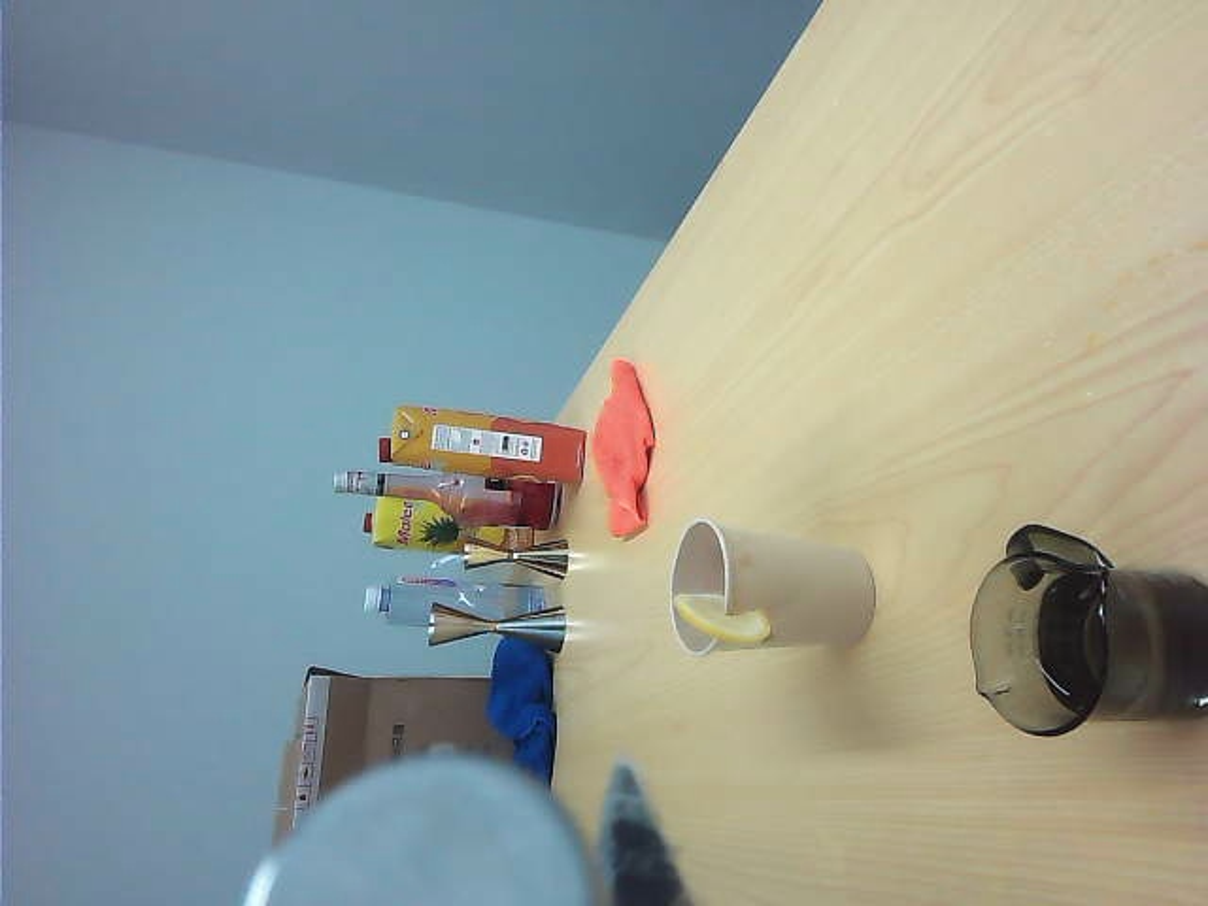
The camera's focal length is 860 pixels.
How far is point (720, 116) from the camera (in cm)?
223.4
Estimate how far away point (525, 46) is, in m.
2.022
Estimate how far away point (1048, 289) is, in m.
0.371
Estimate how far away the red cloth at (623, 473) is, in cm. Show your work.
True size ≈ 18.6 cm
Edge pixels: (623, 361), (623, 535)
Size in pixels = 535 - 361 = 174 px
Distance from the camera = focal length * true size / size in pixels = 860 * 18.6 / 174 = 91.9 cm
